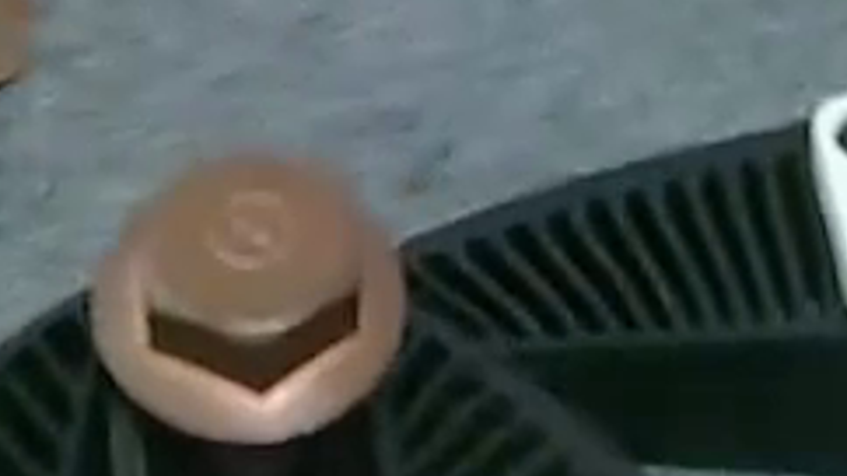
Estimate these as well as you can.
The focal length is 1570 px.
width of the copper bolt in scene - 2.0 cm.
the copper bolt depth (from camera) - 10.0 cm.
